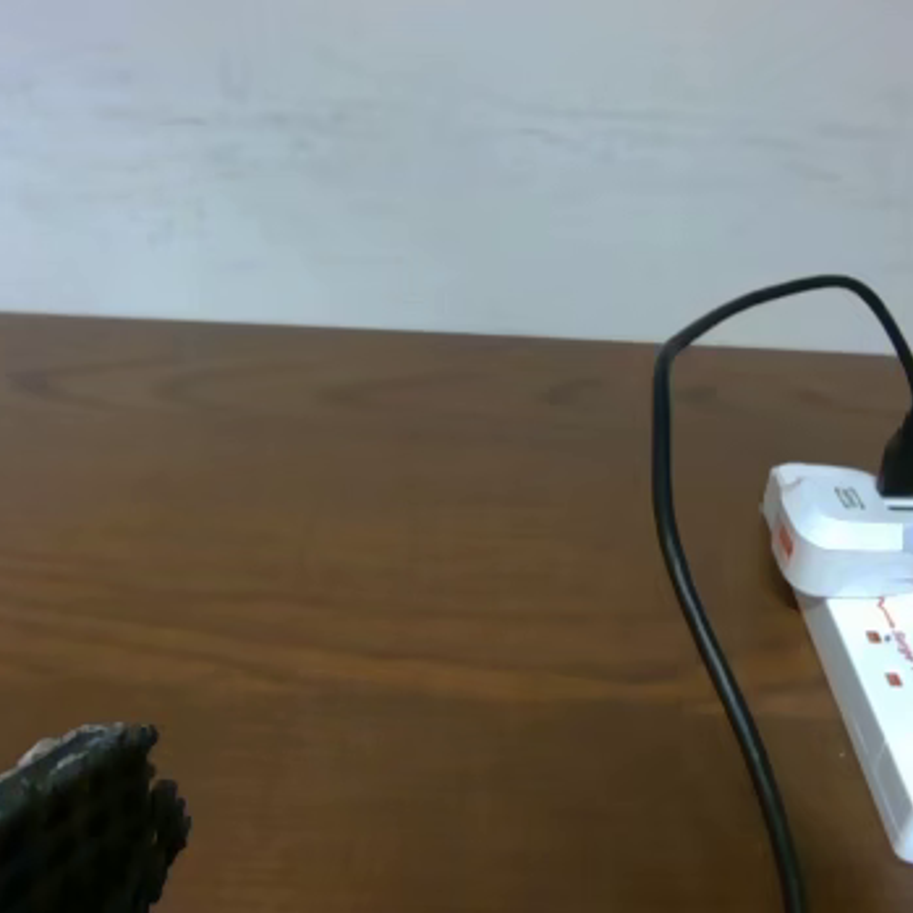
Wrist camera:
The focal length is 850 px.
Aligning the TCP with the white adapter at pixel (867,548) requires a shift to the right.
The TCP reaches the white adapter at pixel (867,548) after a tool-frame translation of 12.5 cm right, 9.4 cm down and 21.6 cm forward.
